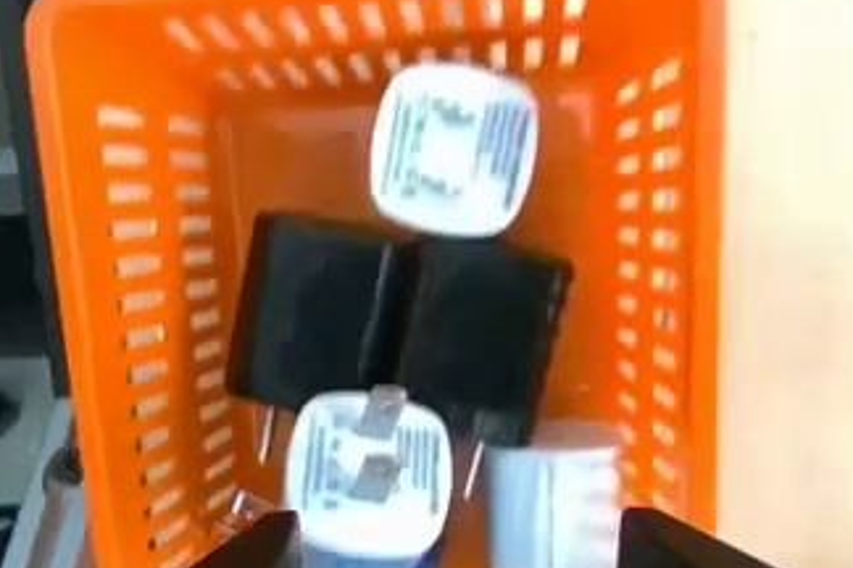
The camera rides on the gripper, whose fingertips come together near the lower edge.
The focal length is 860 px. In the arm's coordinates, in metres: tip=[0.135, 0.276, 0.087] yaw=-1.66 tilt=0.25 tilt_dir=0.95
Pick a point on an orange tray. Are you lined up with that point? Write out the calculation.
Orange tray: at (670, 235)
Where the gripper would land: (525, 419)
Error right in the image: about 0.025 m
Error up in the image: about 0.037 m
Image right, in the arm's axes = (cos(yaw), sin(yaw)) = (cos(-1.66), sin(-1.66)) = (-0.089, -0.996)
Image up, in the arm's axes = (-sin(yaw), cos(yaw)) = (0.996, -0.089)
Move = error right * image right + error up * image up = 0.025 * (-0.089, -0.996) + 0.037 * (0.996, -0.089) = (0.035, -0.028) m
Target = tip + move = (0.135, 0.276) + (0.035, -0.028) = (0.170, 0.248) m
Length of the move = sqrt(0.035^2 + (-0.028)^2) = 0.045 m
Lined up (within 0.02 m)? 0.045 >= 0.02, so no
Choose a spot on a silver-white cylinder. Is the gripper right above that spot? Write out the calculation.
Silver-white cylinder: at (554, 514)
Where the gripper would land: (525, 419)
Error right in the image: about 0.007 m
Error up in the image: about -0.019 m
Image right, in the arm's axes = (cos(yaw), sin(yaw)) = (cos(-1.66), sin(-1.66)) = (-0.089, -0.996)
Image up, in the arm's axes = (-sin(yaw), cos(yaw)) = (0.996, -0.089)
Move = error right * image right + error up * image up = 0.007 * (-0.089, -0.996) + (-0.019) * (0.996, -0.089) = (-0.020, -0.005) m
Target = tip + move = (0.135, 0.276) + (-0.020, -0.005) = (0.115, 0.271) m
Length of the move = sqrt((-0.020)^2 + (-0.005)^2) = 0.021 m
Lined up (within 0.02 m)? 0.021 >= 0.02, so no
